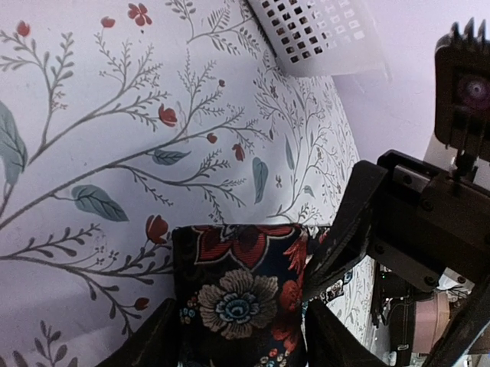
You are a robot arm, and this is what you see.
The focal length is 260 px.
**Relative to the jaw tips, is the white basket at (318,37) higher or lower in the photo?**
Higher

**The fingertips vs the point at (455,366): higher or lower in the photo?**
Higher

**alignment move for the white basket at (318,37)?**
Right: 6.8 cm; up: 11.5 cm

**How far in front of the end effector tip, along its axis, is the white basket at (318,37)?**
Around 17.9 cm

